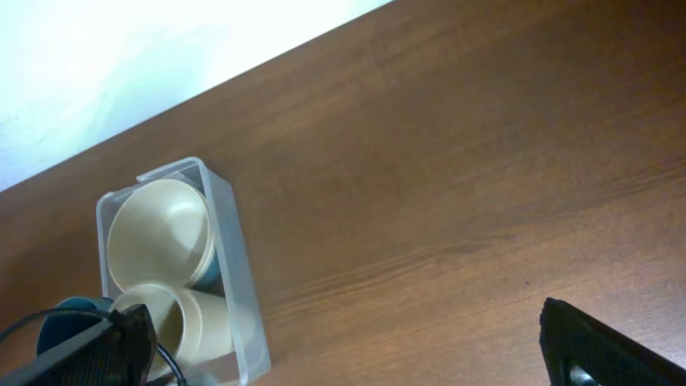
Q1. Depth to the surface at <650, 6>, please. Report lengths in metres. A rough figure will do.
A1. 0.52 metres

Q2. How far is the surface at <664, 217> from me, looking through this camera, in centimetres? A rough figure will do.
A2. 45 centimetres

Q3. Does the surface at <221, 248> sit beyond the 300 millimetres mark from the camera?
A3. yes

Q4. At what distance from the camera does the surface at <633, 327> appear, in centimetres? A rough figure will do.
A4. 43 centimetres

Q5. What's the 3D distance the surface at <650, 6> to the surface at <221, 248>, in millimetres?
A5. 661 millimetres

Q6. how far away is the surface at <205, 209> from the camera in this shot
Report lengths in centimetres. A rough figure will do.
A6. 51 centimetres

